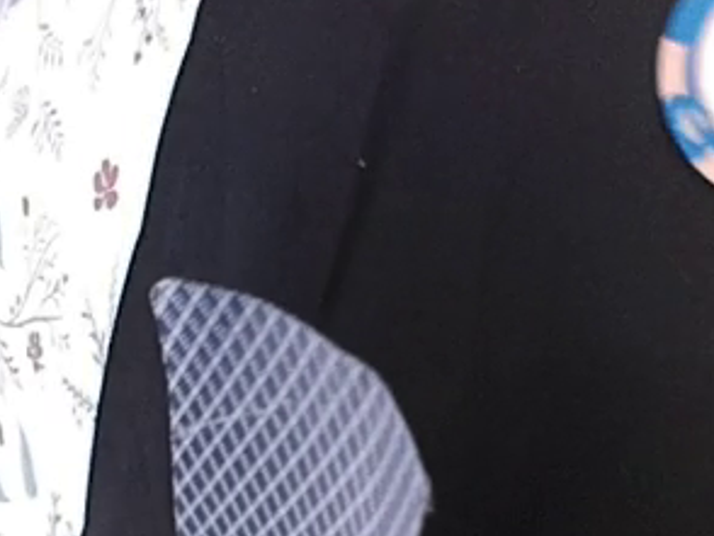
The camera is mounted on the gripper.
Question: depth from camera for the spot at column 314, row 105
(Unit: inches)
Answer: Roughly 6.6 inches from the viewpoint.

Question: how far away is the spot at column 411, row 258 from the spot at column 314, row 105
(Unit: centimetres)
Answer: Straight line: 4.2 centimetres.

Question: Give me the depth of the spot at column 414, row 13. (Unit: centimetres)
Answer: About 14.9 centimetres.

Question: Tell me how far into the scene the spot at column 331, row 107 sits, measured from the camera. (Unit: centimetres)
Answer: It's about 16.3 centimetres away.

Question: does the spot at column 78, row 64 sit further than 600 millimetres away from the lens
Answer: no

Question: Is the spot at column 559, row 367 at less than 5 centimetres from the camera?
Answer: no

